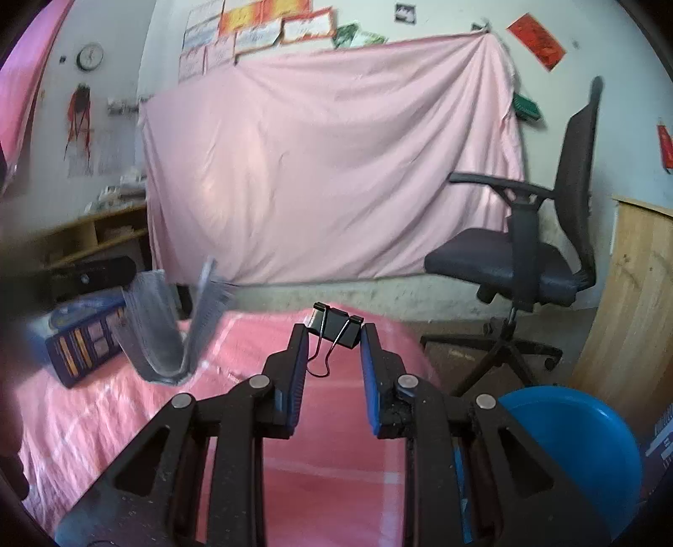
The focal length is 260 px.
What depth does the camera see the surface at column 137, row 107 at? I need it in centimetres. 104.6 cm
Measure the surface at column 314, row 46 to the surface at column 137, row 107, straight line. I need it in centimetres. 117.1 cm
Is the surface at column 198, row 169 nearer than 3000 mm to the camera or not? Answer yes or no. yes
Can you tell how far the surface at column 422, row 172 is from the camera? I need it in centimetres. 97.6 cm
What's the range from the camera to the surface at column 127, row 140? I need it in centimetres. 110.6 cm
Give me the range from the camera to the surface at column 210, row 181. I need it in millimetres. 1129 mm
